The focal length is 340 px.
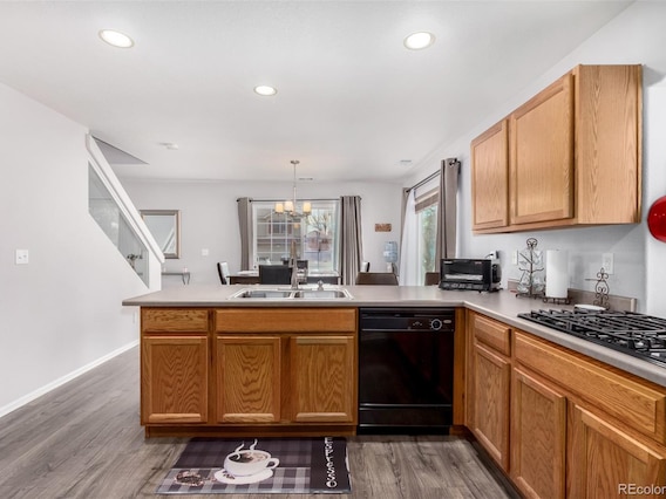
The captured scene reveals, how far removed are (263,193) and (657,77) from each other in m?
5.57

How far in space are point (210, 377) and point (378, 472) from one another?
110 cm

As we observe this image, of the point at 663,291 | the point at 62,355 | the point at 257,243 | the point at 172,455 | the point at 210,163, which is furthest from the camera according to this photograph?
the point at 257,243

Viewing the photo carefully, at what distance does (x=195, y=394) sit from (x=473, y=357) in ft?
5.56

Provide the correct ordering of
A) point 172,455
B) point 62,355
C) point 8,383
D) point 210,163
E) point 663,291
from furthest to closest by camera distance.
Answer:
point 210,163 > point 62,355 > point 8,383 > point 172,455 > point 663,291

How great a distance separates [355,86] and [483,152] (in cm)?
105

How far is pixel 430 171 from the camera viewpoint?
4.91 metres

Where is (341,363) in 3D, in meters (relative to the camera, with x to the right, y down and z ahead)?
(0.05, 0.71, 2.14)

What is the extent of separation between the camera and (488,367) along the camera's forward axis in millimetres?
1886

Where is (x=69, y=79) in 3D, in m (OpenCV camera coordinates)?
(-1.91, -1.24, 2.40)

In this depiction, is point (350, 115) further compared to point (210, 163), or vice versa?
point (210, 163)

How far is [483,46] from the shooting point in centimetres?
209

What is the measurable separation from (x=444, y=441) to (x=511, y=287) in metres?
1.24

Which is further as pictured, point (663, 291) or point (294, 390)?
point (294, 390)

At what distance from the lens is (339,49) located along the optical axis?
6.87 feet

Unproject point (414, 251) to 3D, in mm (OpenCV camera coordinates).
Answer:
(1360, 27, 5841)

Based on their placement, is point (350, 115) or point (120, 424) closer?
point (120, 424)

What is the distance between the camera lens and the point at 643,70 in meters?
1.64

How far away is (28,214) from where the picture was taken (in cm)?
266

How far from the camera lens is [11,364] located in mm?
2490

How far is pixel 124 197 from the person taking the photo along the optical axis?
394 centimetres

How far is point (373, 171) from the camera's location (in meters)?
5.57

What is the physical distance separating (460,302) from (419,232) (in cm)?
370
